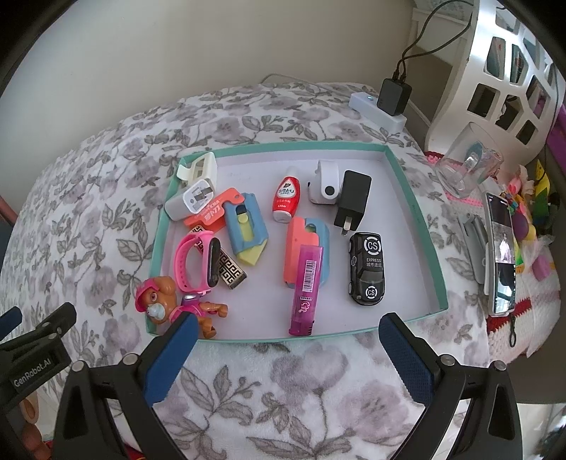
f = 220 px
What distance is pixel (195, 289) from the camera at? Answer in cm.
19.0 cm
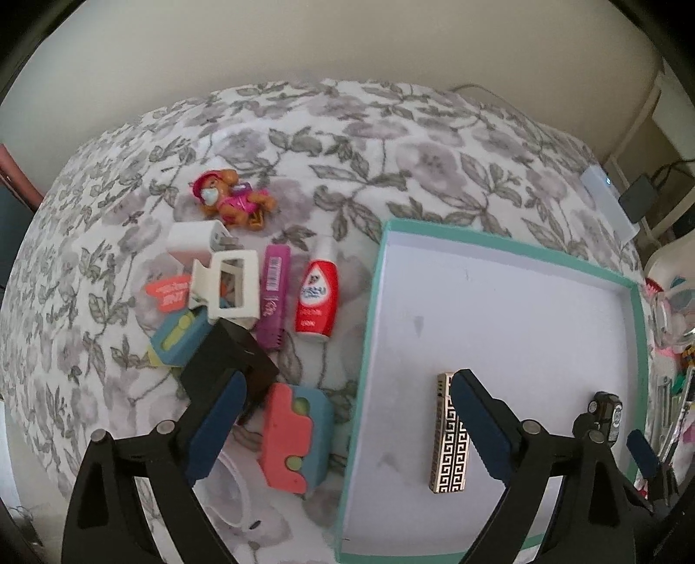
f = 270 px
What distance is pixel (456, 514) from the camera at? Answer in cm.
13.0 cm
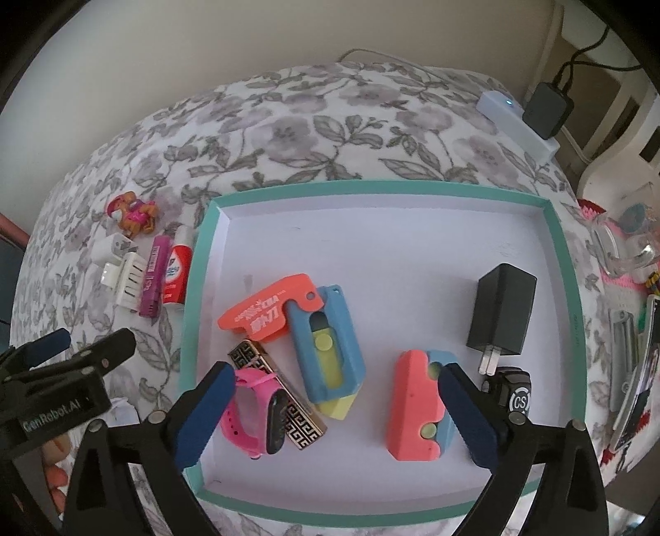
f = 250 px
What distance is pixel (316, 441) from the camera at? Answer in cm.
14.9 cm
